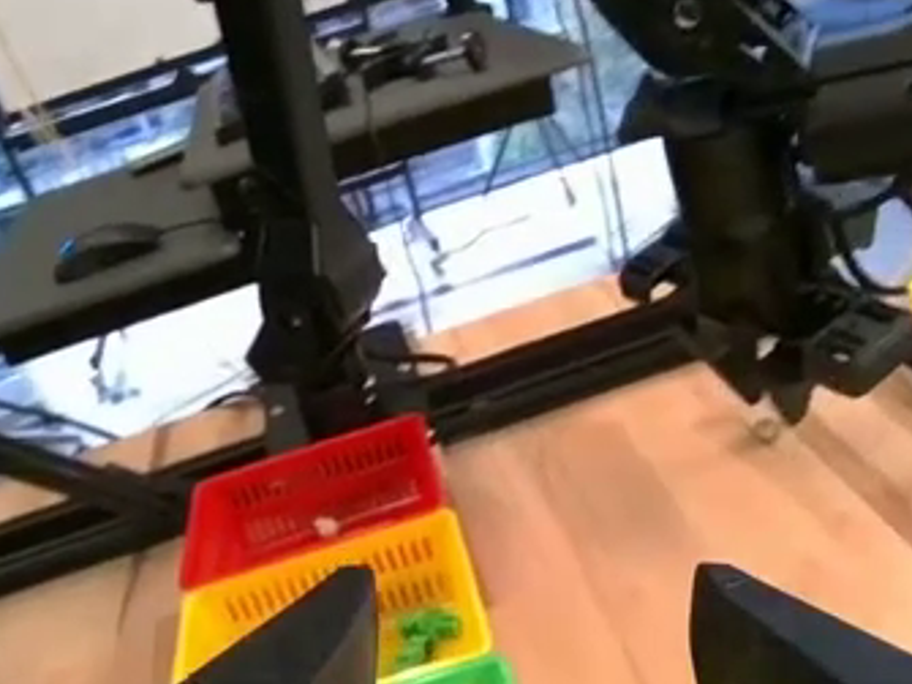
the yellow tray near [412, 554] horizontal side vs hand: Left
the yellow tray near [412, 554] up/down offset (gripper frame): Down by 16.8cm
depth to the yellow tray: 48.3cm
